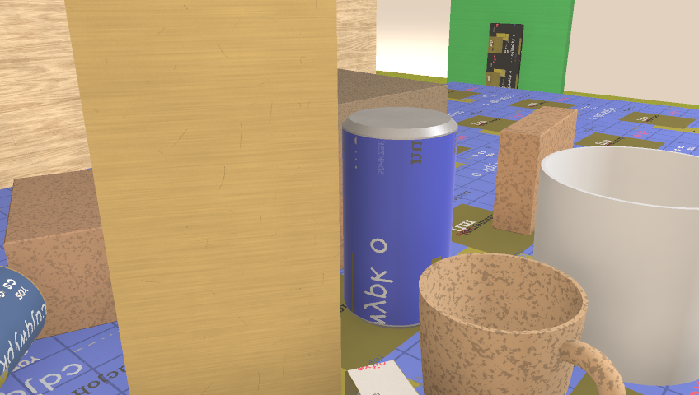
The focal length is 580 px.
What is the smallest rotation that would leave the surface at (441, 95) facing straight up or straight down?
90 degrees

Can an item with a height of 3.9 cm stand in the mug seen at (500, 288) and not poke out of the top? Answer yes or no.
yes

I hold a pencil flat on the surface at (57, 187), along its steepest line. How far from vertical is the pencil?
90 degrees

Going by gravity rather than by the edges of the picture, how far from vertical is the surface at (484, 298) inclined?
4 degrees

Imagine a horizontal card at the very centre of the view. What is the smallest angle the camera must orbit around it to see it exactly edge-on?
20 degrees

